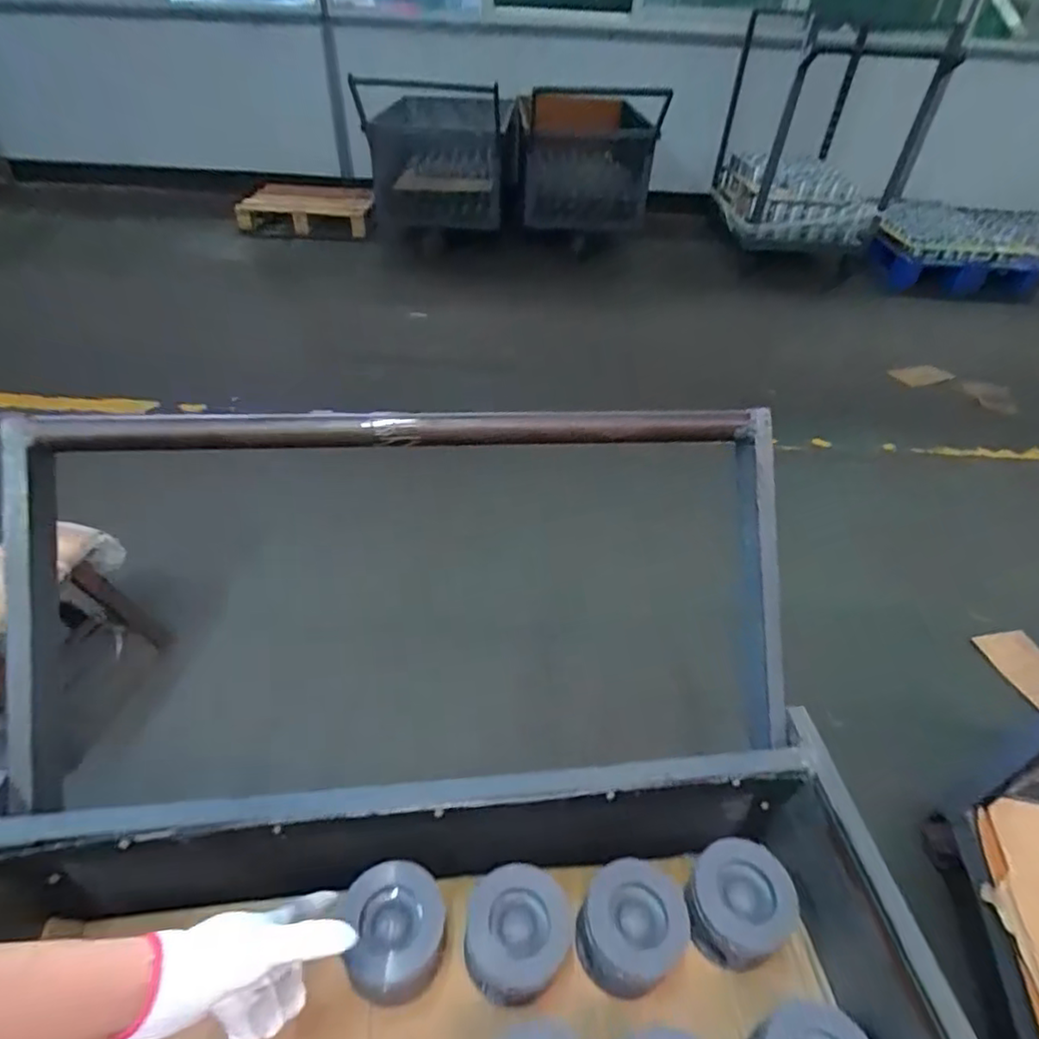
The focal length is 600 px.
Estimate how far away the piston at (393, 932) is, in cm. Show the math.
Edges: (391, 860), (391, 1006)
True size ≈ 12.9 cm
Size in pixels = 1006 − 860 = 146 px
Distance = focal length × true size / size in pixels = 600 × 12.9 / 146 = 53.0 cm
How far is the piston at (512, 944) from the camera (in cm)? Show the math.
Edges: (516, 863), (516, 1006)
True size ≈ 12.7 cm
Size in pixels = 1006 − 863 = 143 px
Distance = focal length × true size / size in pixels = 600 × 12.7 / 143 = 53.3 cm
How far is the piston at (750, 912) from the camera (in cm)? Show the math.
Edges: (742, 838), (742, 970)
True size ≈ 12.5 cm
Size in pixels = 970 − 838 = 132 px
Distance = focal length × true size / size in pixels = 600 × 12.5 / 132 = 56.8 cm
